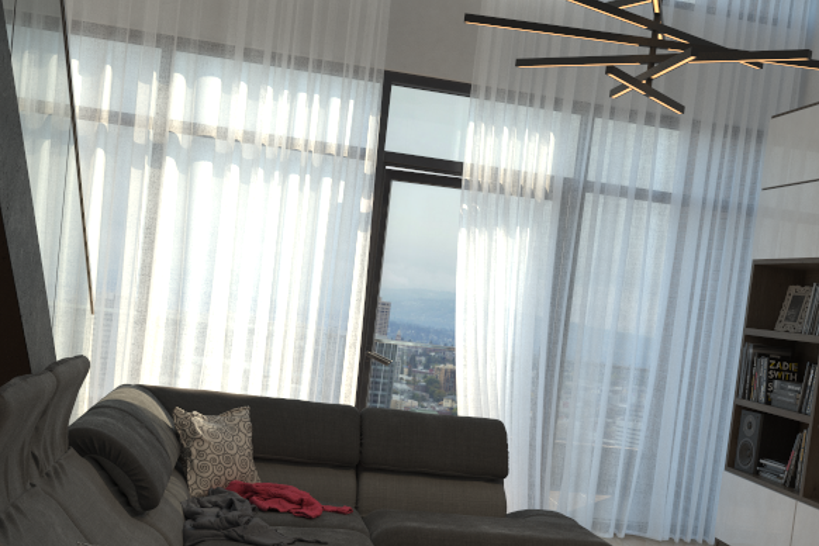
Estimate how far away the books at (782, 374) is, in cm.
669.2
